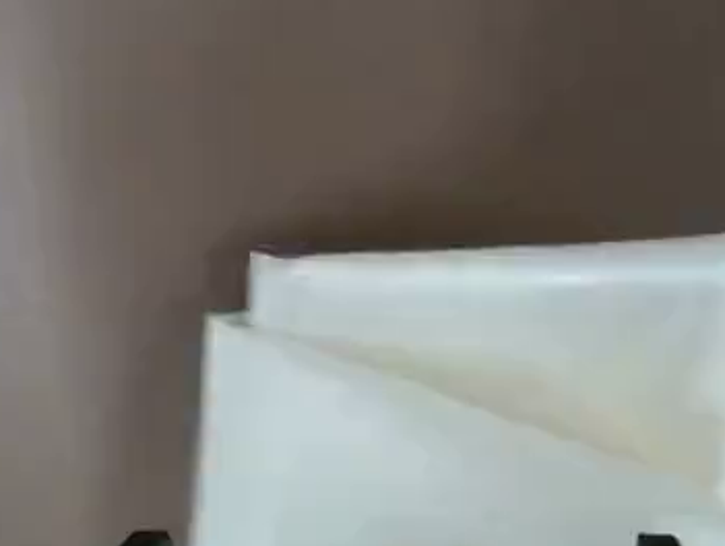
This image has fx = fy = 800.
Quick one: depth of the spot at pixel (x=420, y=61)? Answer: Maybe 23.9cm.
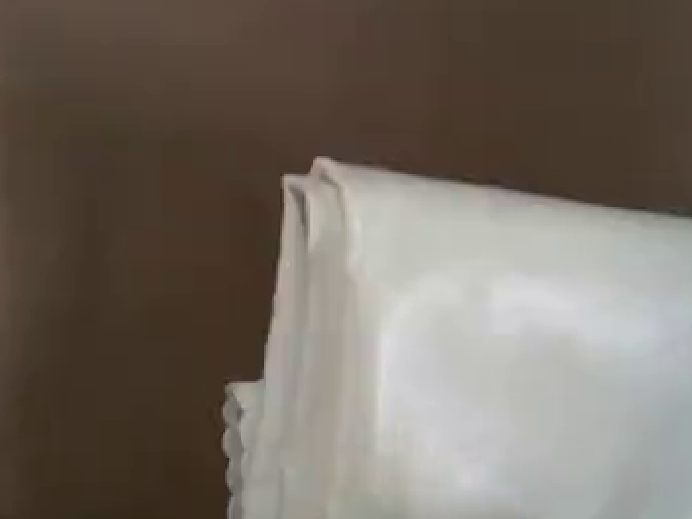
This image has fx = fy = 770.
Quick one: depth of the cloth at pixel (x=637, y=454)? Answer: Maybe 16.3cm.
